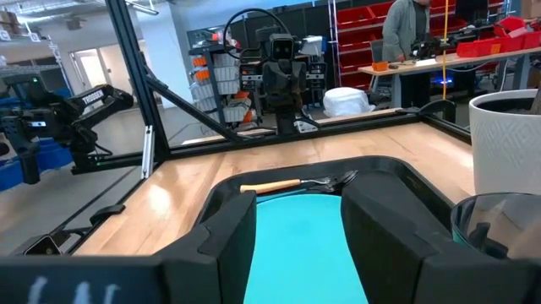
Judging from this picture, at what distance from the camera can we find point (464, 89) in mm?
3521

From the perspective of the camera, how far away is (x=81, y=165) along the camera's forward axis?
0.800 m

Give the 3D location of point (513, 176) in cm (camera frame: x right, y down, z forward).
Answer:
(27.0, 2.5, 30.1)

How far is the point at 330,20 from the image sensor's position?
4.339 meters

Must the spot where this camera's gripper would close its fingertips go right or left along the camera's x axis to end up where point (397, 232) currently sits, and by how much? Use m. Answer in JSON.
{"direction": "right", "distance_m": 0.021}

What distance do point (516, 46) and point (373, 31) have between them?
2.349 m

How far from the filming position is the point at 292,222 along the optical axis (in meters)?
0.385

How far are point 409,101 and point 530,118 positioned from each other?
3.049 metres

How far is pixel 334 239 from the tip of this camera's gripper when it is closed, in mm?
255

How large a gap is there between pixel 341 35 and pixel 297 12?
83.5cm

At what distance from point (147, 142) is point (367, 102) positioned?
2391 mm

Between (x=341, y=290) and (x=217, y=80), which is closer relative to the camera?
(x=341, y=290)

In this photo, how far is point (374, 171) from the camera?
1.627ft

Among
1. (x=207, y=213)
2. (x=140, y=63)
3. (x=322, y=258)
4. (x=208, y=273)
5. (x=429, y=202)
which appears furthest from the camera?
(x=140, y=63)

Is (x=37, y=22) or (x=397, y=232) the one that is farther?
(x=37, y=22)

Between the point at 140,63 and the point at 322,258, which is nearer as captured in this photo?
the point at 322,258

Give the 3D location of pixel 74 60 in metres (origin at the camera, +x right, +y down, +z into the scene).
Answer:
(-3.064, -1.458, 4.204)

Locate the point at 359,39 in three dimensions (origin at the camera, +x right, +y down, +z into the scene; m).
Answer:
(1.462, -1.904, 4.506)

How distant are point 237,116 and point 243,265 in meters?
2.966

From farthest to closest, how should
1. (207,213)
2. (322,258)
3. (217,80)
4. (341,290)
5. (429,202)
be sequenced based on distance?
(217,80) > (207,213) > (429,202) > (322,258) > (341,290)

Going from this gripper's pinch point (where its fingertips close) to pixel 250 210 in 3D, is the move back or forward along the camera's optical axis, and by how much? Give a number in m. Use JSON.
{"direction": "back", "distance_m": 0.022}

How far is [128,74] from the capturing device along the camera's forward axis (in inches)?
26.58

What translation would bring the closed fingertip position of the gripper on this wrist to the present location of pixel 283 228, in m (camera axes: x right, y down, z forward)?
(0.006, 0.084, 0.267)

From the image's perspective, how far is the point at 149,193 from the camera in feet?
1.891

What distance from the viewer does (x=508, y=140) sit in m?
0.289

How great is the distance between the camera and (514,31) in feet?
7.941

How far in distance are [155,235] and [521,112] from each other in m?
0.526
